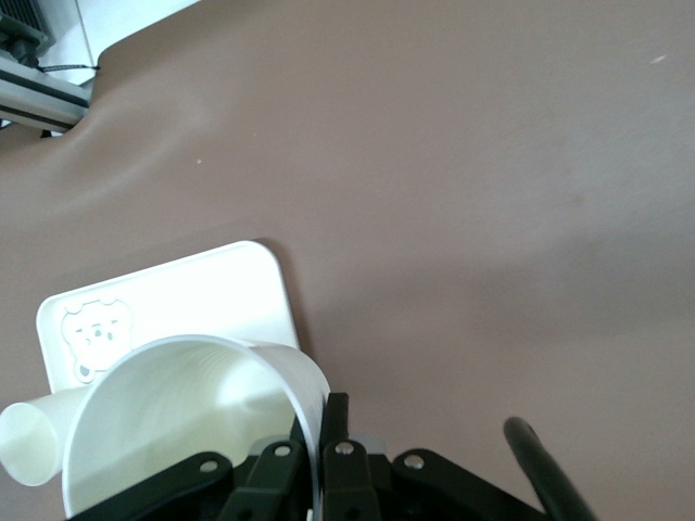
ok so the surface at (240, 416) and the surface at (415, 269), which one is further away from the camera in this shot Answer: The surface at (415, 269).
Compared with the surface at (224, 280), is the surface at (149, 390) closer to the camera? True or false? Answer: True.
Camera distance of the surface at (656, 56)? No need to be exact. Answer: ~29 centimetres.
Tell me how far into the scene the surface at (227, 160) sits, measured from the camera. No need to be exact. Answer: ~39 centimetres.
